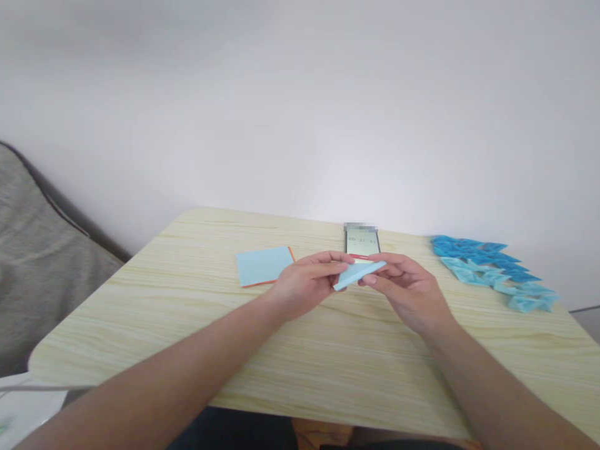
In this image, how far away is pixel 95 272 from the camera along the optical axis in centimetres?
63.7

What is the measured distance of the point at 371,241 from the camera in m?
0.431

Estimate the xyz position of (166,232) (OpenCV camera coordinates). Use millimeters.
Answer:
(-268, 20, 408)

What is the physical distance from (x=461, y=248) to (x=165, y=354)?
568mm

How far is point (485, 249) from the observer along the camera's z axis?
443 millimetres

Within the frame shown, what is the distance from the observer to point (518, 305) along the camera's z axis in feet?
1.120

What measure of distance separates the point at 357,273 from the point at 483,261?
35.6 cm

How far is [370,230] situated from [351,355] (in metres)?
0.304

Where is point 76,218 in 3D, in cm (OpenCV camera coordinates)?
(-63.1, -2.4, 58.3)

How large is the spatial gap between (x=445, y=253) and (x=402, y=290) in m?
0.272

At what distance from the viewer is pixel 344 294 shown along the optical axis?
0.328m

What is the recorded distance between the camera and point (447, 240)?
0.456 metres

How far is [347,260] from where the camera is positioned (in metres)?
0.287

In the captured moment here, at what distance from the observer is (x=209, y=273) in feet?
1.121

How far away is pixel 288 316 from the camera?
0.237 meters

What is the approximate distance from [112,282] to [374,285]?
0.391m

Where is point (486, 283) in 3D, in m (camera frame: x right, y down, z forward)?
(0.367, 0.154, 0.374)

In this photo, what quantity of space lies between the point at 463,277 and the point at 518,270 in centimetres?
14.0
